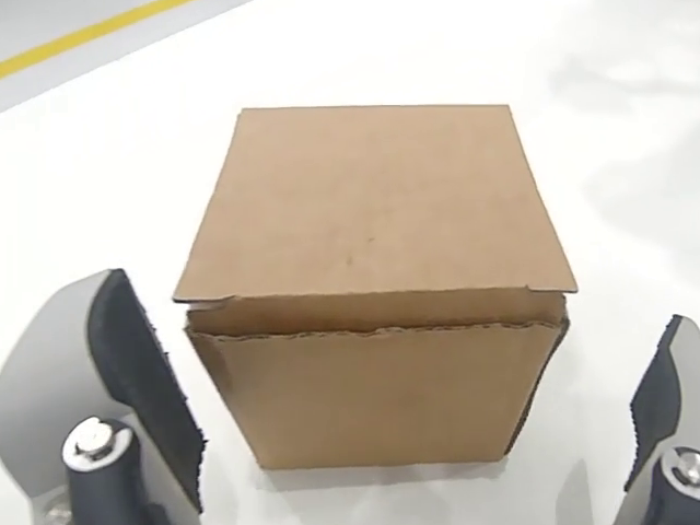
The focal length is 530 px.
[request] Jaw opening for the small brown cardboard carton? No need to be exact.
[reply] 82 millimetres
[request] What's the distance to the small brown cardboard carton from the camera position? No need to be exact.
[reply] 109 millimetres
